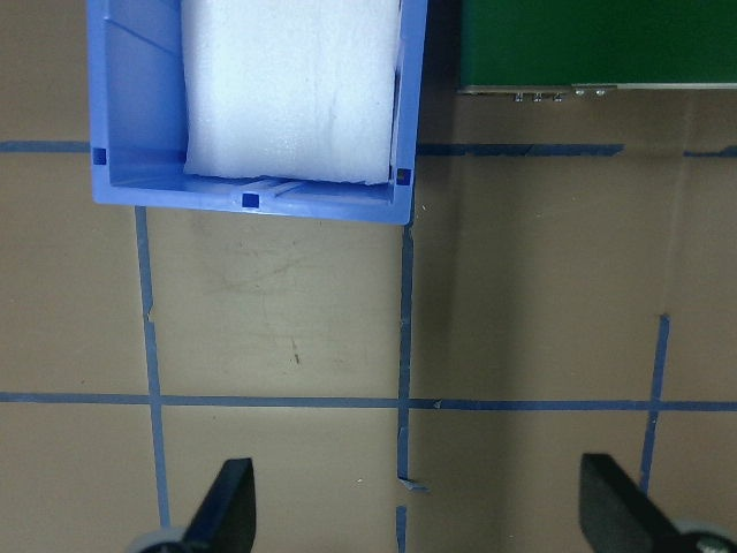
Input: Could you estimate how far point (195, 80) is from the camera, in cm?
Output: 42.1
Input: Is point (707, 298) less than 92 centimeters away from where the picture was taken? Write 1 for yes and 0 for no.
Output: 1
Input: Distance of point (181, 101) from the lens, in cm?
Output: 42.7
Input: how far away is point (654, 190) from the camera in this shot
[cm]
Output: 46.8
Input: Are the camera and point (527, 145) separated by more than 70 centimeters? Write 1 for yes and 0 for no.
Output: 0
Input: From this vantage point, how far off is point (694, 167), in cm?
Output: 46.4
